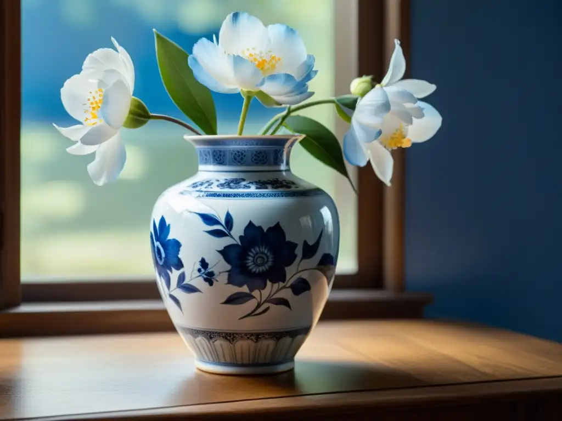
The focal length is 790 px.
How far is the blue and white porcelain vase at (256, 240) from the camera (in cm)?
103.9
